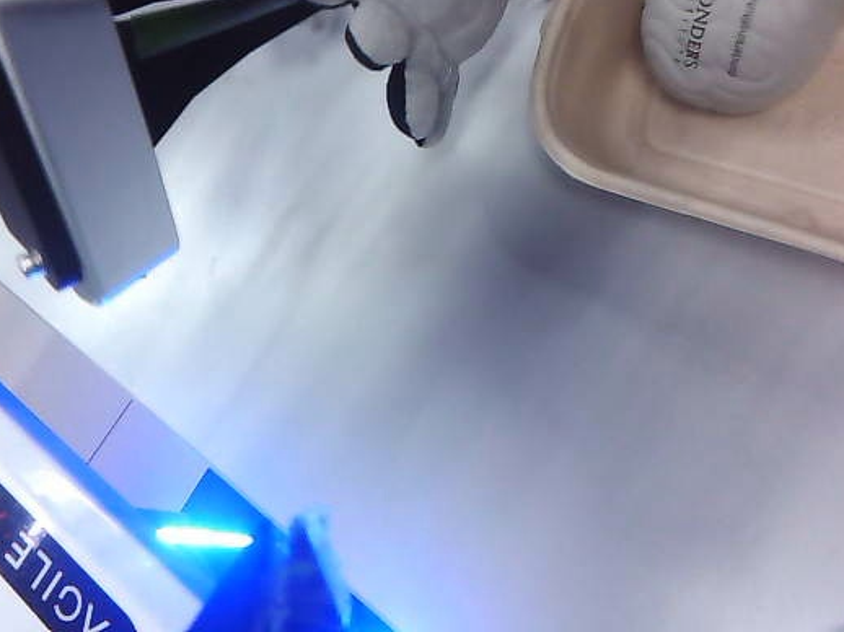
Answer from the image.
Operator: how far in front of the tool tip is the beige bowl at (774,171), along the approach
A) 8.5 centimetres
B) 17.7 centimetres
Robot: B
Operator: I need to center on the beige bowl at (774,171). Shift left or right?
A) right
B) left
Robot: A
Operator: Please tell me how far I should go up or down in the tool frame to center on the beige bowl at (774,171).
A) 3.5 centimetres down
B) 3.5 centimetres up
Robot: A
